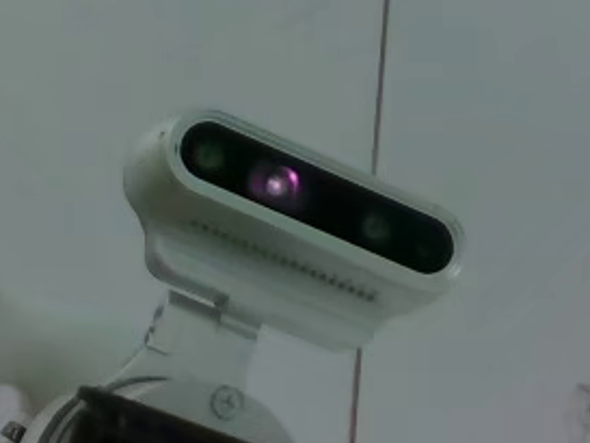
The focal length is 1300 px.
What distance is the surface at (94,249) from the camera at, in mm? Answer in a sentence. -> It's about 732 mm away.
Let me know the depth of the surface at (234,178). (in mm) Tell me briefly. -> About 336 mm from the camera.
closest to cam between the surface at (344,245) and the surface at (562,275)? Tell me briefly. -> The surface at (344,245), by the look of it.
